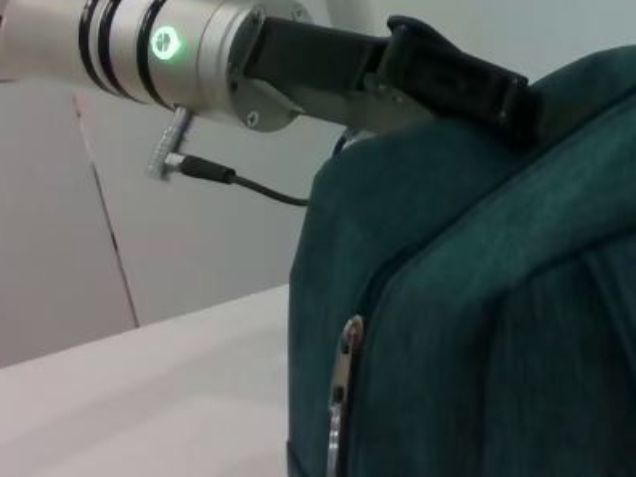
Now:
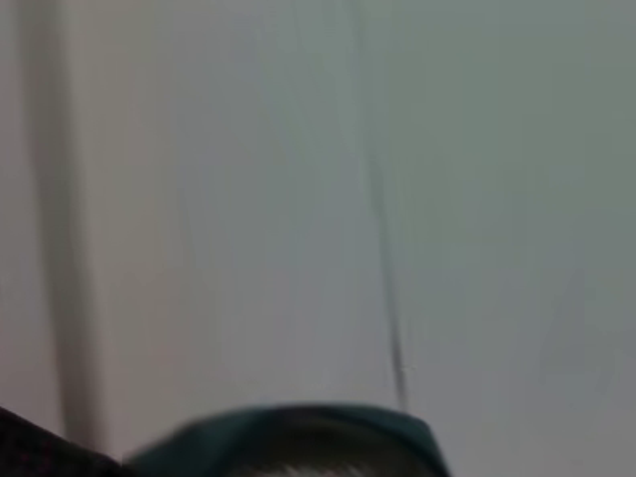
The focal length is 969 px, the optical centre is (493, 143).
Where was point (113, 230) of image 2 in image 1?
out of view
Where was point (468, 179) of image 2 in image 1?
out of view
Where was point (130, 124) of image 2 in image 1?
out of view
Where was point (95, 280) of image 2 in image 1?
[372, 8]
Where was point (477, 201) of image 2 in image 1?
out of view
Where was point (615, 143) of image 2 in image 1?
out of view
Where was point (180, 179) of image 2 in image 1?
out of view
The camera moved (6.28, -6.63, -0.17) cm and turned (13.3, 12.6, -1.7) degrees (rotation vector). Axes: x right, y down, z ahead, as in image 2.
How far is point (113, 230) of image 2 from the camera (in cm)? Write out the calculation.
In image 1: out of view, so can't triangulate
Depth ~ 119.5 cm
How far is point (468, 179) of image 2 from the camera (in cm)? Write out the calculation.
In image 1: out of view, so can't triangulate
Depth ~ 61.3 cm
